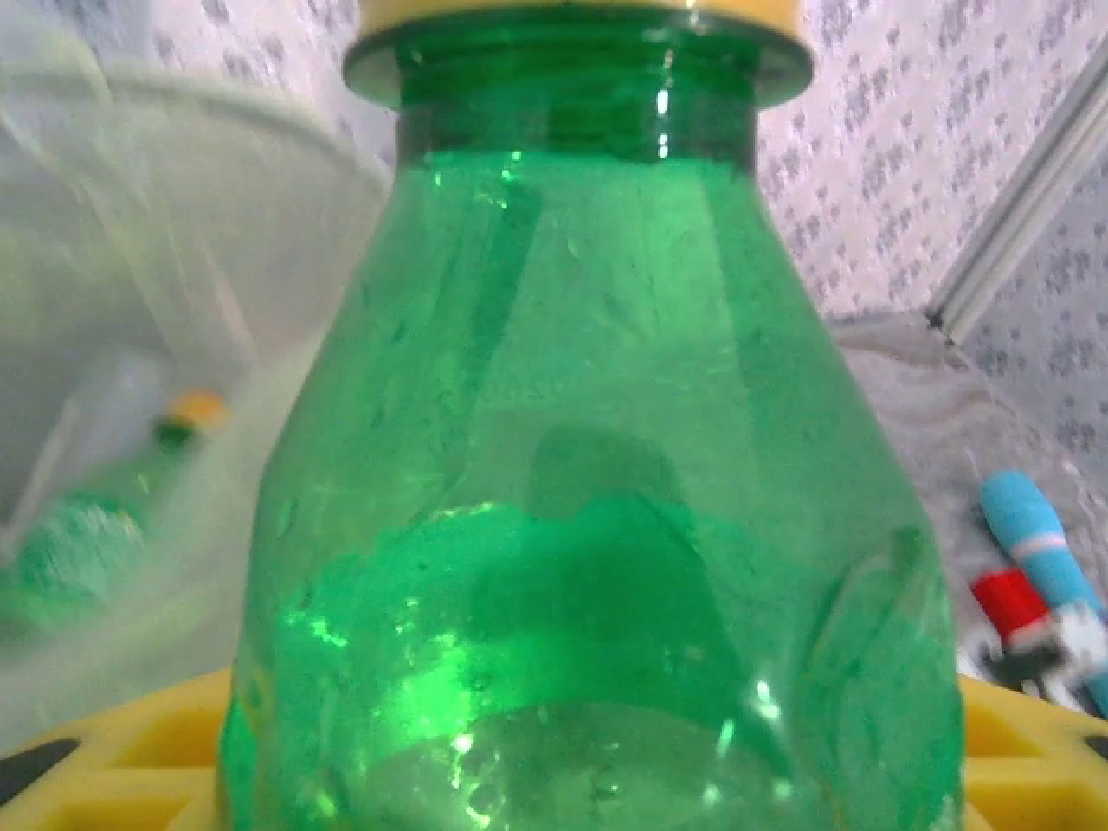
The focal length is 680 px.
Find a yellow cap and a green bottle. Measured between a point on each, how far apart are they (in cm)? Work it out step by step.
Yellow cap: pixel (198, 407), depth ≈ 27.2 cm
Green bottle: pixel (82, 544), depth ≈ 21.2 cm
Difference in the image plane ≈ 4.4 cm
Depth difference = 27.2 − 21.2 = 6.0 cm
Distance = √(difference in the image plane² + depth difference²) = √(4.4² + 6.0²) = 7.4 cm
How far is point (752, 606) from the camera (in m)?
0.061
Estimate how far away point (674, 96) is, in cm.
7.4
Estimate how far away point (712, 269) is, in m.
0.074
